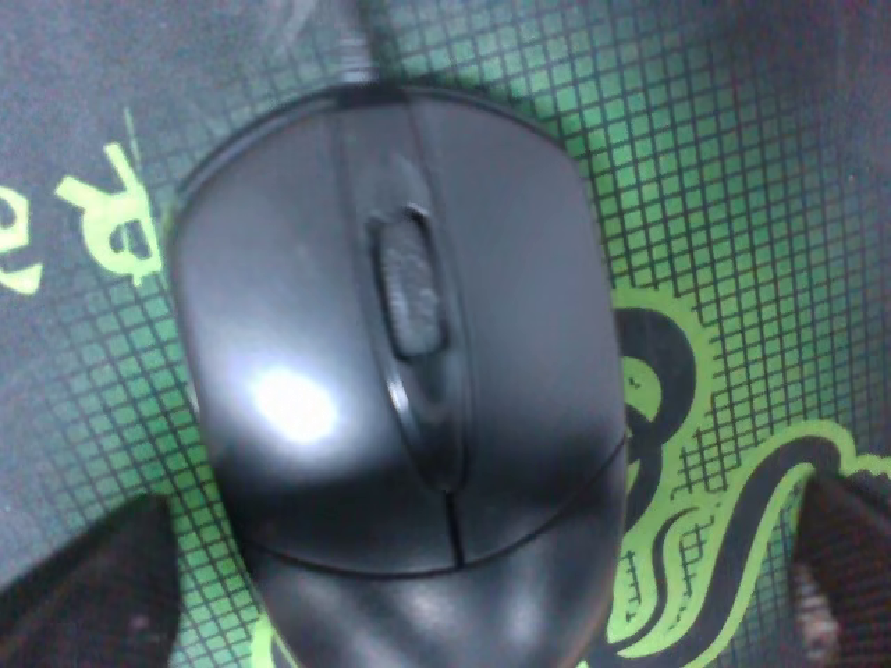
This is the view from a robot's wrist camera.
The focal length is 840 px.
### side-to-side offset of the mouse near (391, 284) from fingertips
Left 1.1 cm.

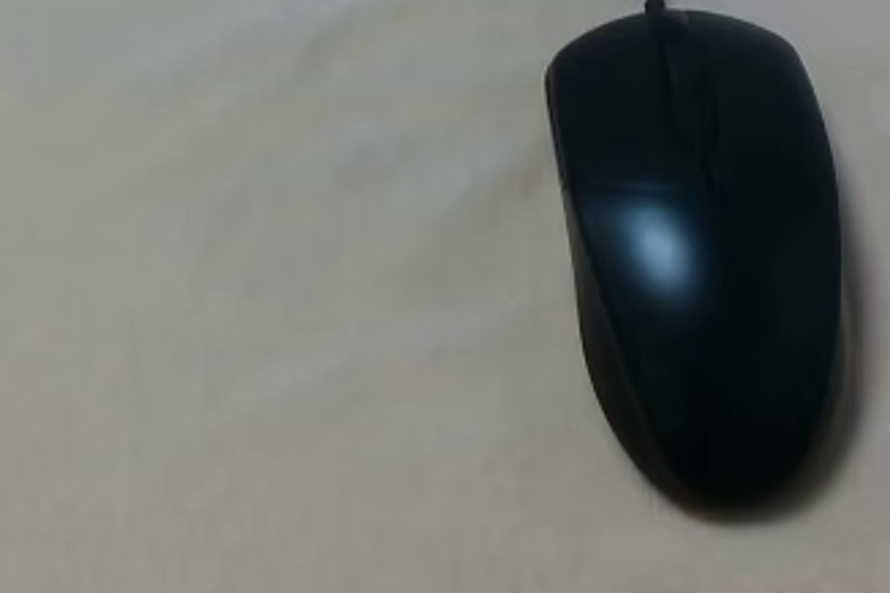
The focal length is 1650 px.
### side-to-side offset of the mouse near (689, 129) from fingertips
Right 5.9 cm.

